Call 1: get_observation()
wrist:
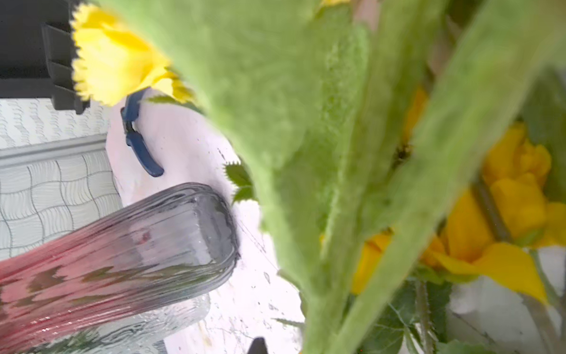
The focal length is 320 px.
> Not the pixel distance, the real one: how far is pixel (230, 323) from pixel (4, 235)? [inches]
I get 24.6 inches.
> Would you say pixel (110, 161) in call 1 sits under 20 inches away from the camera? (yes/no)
No.
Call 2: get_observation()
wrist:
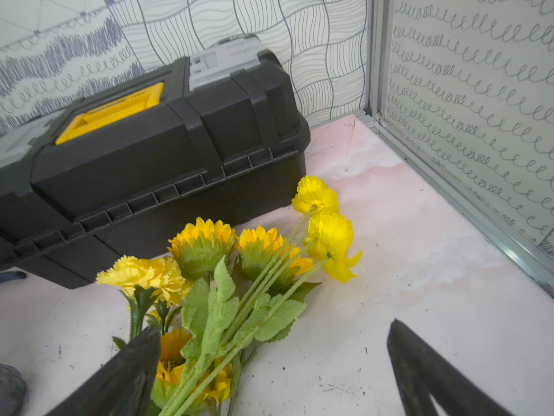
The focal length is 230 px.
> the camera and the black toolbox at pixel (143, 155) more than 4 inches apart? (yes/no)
Yes.
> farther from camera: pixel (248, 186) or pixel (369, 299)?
Pixel (248, 186) sits farther back.
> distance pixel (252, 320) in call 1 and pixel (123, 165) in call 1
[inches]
approx 19.1 inches
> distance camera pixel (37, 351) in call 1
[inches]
Estimated at 13.1 inches.
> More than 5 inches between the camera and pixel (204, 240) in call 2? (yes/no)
Yes.
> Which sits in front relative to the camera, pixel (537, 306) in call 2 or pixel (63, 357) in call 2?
Pixel (537, 306) in call 2 sits closer.
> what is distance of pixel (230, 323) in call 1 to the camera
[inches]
Approximately 14.8 inches.
